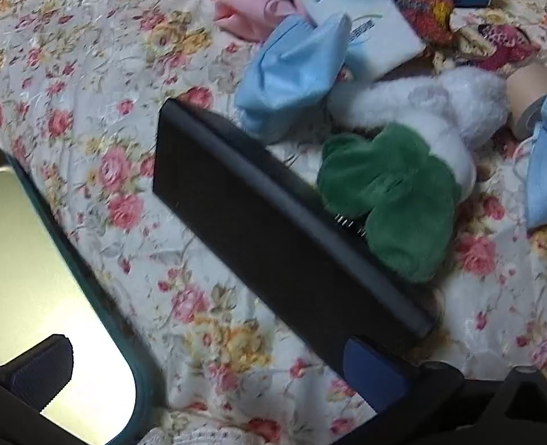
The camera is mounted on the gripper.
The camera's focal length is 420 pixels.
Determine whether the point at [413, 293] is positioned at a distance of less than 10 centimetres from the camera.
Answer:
no
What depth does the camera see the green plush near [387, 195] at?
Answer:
17.8 centimetres
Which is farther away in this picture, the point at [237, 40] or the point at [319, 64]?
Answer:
the point at [237, 40]
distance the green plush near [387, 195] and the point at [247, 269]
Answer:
8.2 centimetres
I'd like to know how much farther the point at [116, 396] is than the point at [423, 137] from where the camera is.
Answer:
7.7 centimetres
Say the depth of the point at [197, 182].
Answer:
20.6 centimetres
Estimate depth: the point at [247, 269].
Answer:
21.6 centimetres
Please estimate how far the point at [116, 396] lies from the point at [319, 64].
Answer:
24.9 centimetres
